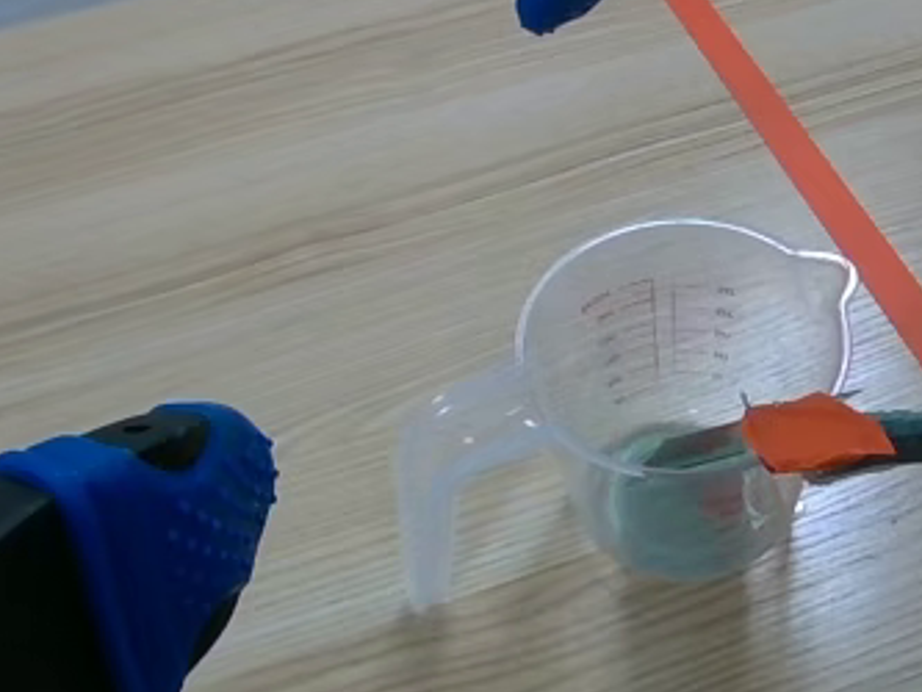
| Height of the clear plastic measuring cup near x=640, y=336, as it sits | 0.083 metres. |
